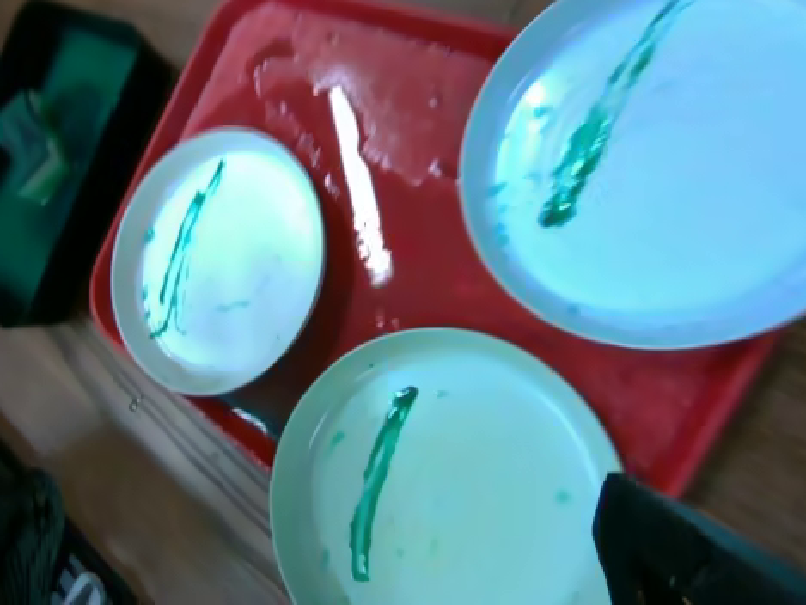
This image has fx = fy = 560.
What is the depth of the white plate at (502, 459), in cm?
29.7
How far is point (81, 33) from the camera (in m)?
0.511
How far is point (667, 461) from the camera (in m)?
0.256
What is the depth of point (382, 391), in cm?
32.3
